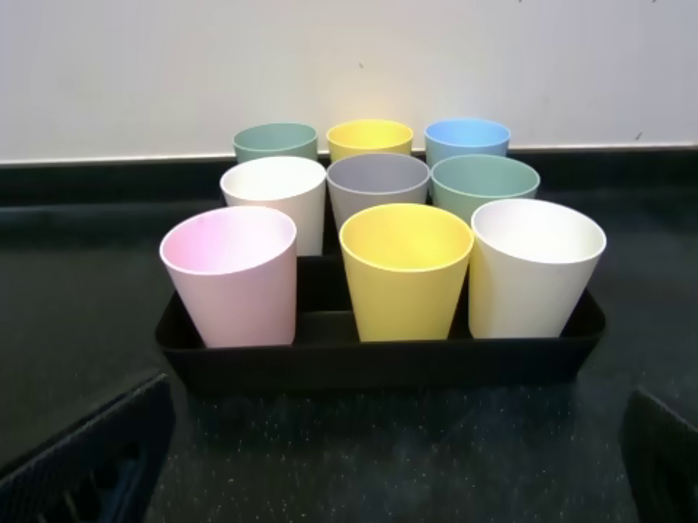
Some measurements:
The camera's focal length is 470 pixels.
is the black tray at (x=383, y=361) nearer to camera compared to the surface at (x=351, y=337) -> yes
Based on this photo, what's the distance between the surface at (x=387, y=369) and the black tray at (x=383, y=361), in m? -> Roughly 0.008m in a straight line.
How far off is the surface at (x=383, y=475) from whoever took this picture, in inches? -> It's about 9.5in away.
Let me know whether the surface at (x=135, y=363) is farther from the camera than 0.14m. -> yes
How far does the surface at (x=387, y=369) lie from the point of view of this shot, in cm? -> Somewhere near 27.7cm.
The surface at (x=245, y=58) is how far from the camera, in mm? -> The depth is 451mm.
